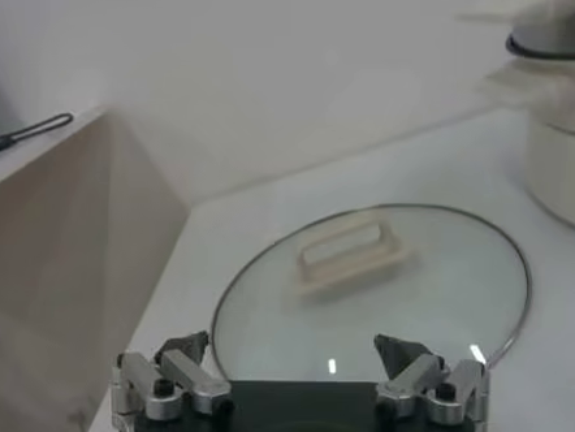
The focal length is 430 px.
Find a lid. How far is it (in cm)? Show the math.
Location: (406, 271)
Opposite edges: (225, 292), (530, 292)
Size in pixels = 530 - 225 = 305 px
Actual size ≈ 27.8 cm
Distance from the camera = focal length · actual size / size in pixels = 430 · 27.8 / 305 = 39.2 cm
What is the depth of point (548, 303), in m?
0.307
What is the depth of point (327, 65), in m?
0.617
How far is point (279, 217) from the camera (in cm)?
57.4
